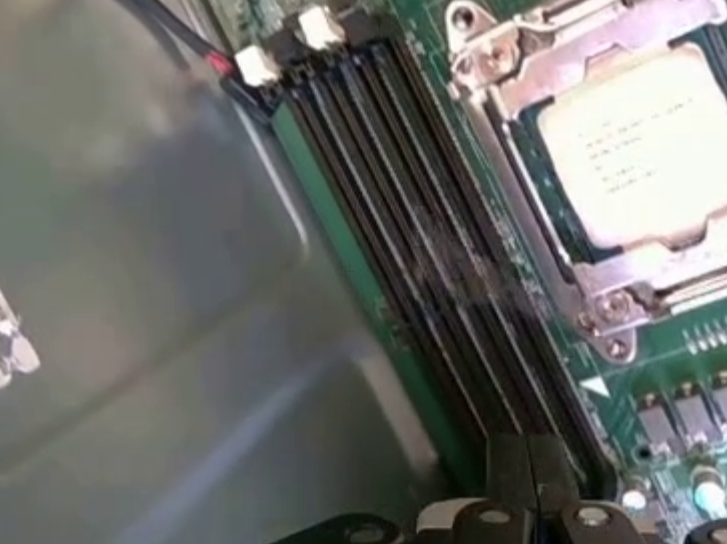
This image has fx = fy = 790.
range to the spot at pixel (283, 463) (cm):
18.9
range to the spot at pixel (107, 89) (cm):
18.1
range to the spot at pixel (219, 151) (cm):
20.7
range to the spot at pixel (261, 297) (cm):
20.1
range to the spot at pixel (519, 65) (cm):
18.7
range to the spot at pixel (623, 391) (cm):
21.0
